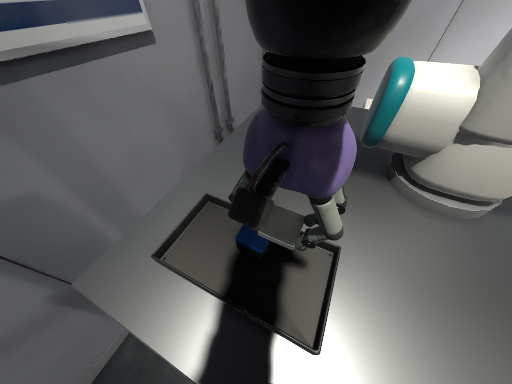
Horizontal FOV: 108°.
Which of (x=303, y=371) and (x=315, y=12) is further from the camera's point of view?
(x=303, y=371)

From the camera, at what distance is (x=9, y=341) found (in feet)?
1.658

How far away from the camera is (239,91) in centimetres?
112.0

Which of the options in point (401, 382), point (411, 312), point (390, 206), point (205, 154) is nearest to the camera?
point (401, 382)

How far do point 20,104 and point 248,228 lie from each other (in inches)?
21.55

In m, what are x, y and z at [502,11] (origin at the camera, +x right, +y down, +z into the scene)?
(1.263, -0.925, 0.951)

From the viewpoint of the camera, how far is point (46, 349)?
600 millimetres

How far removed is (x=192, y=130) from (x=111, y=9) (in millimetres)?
447

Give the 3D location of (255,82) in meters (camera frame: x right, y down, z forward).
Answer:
(-0.003, -0.743, 1.260)

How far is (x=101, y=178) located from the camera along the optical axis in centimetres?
58.1

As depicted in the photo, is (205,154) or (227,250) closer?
(227,250)

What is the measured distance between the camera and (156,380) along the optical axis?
2.678 ft

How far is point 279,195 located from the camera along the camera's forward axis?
15.96 inches

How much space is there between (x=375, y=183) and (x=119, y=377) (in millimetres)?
1281

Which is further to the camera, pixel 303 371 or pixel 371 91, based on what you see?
pixel 371 91

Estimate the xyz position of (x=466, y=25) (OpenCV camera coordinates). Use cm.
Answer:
(116.5, -92.2, 102.8)

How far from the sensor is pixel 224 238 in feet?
1.098

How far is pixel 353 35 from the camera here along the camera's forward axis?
7.6 cm

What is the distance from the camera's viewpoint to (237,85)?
108.1 centimetres

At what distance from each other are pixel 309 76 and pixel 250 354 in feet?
0.982

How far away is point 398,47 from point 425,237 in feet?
4.812

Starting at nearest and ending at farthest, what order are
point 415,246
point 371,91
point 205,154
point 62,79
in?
point 415,246 < point 62,79 < point 205,154 < point 371,91

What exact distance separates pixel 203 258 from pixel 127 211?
1.831 ft
